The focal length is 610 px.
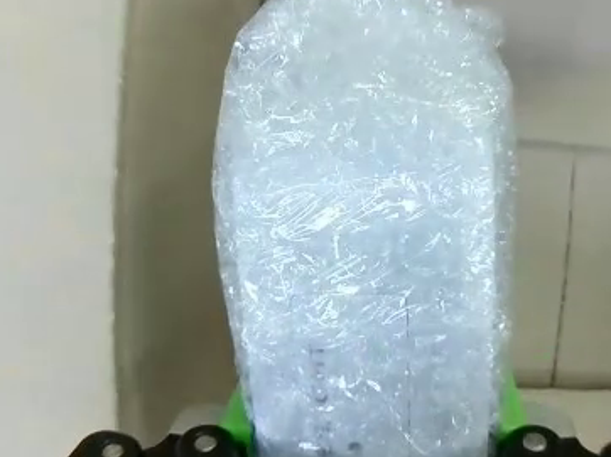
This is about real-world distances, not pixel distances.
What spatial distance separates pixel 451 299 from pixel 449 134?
27mm

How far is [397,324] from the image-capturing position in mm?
99

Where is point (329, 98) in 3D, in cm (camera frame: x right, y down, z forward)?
(0.4, -2.0, 9.4)

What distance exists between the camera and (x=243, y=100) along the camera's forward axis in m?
0.097

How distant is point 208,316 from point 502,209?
12.7cm

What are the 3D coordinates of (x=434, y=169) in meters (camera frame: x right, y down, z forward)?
(0.020, -0.009, 0.093)

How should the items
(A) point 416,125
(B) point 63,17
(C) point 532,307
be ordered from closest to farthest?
(A) point 416,125
(B) point 63,17
(C) point 532,307

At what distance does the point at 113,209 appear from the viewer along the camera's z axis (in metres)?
0.137

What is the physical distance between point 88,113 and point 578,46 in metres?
0.171

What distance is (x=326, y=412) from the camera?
4.12 inches

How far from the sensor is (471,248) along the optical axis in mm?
95

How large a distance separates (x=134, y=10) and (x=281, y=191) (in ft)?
0.230

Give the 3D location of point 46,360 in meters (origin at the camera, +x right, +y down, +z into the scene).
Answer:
(-0.064, 0.033, 0.141)

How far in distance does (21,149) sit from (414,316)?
100mm

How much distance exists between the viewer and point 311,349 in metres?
0.102

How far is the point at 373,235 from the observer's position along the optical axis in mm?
96

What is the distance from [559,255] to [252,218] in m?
0.155

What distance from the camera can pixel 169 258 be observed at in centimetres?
16.8

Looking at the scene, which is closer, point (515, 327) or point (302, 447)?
point (302, 447)

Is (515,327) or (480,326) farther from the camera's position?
(515,327)

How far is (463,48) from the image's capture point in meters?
0.094

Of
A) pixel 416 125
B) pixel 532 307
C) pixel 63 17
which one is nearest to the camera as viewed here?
pixel 416 125

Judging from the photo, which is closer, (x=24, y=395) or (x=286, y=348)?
(x=286, y=348)
